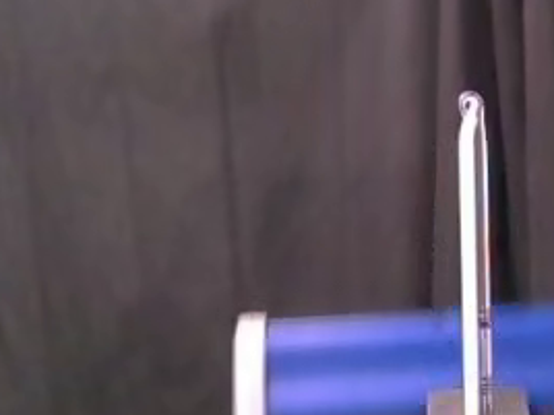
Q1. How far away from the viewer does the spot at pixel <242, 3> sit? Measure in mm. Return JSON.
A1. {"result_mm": 1330}

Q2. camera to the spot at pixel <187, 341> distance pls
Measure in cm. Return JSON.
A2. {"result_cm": 142.2}

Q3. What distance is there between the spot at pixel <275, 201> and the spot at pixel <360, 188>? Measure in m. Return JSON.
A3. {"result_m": 0.148}

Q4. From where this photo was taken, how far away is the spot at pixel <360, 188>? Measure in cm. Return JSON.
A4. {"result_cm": 128.1}

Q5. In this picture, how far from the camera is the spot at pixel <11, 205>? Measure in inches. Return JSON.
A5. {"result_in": 59.2}

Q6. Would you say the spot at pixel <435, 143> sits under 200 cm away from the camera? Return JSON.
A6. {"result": true}

